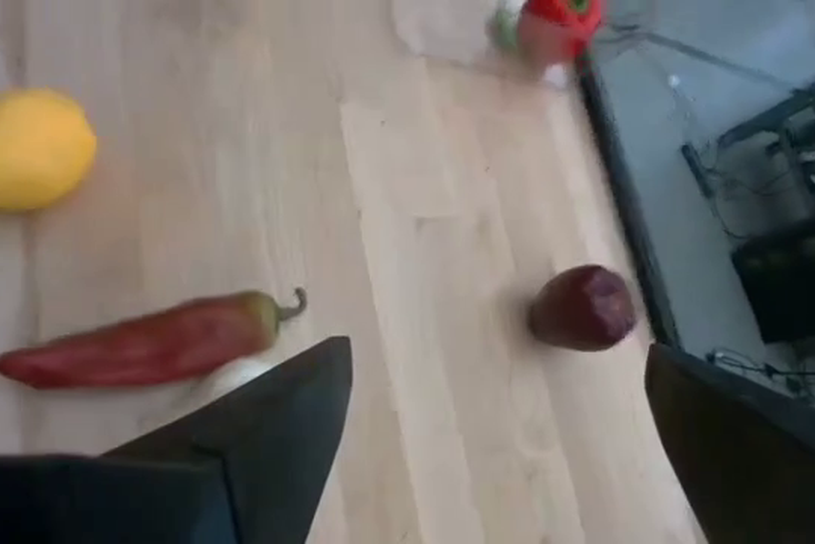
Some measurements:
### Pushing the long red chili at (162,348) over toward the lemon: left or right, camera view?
left

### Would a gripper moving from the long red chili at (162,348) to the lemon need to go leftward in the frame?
yes

